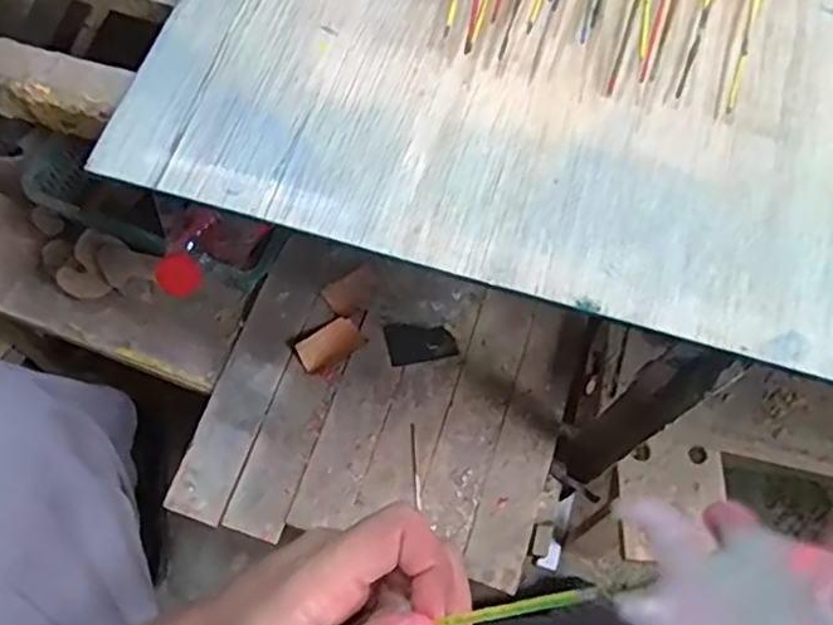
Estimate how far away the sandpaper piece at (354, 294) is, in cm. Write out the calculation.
Opposite edges: (326, 305), (379, 274)
Actual size ≈ 5.9 cm
Size in the image = √((379 − 326)² + (305 − 274)²) = 61 px
Focal length ≈ 720 px
Depth = focal length × actual size / size in the image = 720 × 5.9 / 61 = 69.6 cm
